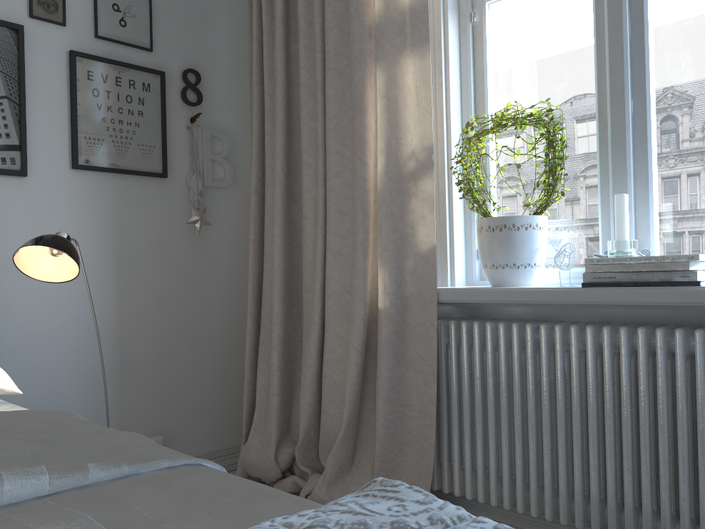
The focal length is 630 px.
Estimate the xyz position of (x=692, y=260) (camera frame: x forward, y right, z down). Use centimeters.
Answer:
(149, 80, -1)

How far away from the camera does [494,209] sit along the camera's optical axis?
202 cm

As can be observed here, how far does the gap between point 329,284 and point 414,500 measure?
5.24 feet

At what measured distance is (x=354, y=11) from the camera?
2.04 meters

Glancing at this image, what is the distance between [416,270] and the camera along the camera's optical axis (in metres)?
1.97

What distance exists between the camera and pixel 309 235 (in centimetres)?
222

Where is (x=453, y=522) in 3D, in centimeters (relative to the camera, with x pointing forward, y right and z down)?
(52, 8, 21)

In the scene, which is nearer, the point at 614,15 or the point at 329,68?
the point at 614,15

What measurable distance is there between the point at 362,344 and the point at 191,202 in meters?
1.02

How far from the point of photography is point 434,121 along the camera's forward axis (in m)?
2.15

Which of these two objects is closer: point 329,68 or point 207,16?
point 329,68

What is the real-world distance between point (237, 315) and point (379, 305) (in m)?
0.93

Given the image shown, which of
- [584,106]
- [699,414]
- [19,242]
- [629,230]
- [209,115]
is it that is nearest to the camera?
[699,414]

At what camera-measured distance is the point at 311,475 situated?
2179 millimetres

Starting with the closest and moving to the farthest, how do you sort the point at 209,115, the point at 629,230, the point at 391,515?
1. the point at 391,515
2. the point at 629,230
3. the point at 209,115

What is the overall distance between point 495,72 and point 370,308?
90 centimetres

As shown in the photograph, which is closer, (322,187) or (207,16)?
(322,187)

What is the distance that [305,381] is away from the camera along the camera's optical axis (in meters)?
2.17

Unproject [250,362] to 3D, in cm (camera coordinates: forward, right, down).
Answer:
(236, -38, 37)

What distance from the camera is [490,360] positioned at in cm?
186

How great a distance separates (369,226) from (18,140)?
1.20 meters

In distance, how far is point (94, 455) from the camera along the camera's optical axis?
850mm

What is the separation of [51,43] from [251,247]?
0.98m
